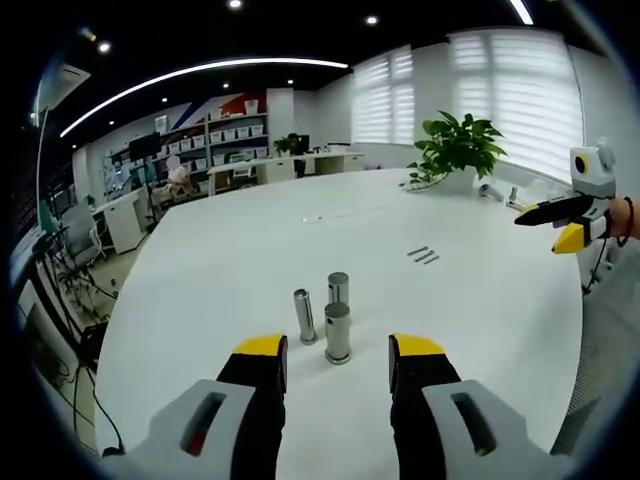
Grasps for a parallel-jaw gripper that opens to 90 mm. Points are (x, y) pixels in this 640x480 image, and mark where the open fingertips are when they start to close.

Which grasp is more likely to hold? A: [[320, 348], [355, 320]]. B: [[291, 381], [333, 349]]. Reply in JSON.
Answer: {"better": "A", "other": "finger_hits_object"}

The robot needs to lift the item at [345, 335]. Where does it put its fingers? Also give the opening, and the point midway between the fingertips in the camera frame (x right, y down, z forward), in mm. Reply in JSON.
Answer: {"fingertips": [[313, 334], [361, 333]], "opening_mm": 41, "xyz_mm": [3, 77, 169]}

